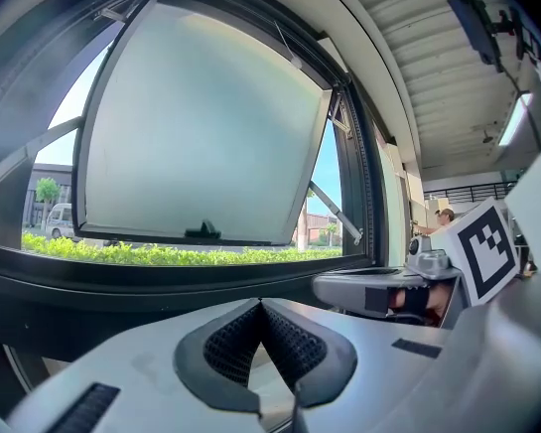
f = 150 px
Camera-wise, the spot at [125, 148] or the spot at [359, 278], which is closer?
The spot at [359, 278]
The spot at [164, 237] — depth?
38.6 cm
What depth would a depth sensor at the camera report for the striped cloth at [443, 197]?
I don't see any striped cloth in this image.
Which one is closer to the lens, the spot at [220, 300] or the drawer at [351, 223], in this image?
I can't see the drawer here.
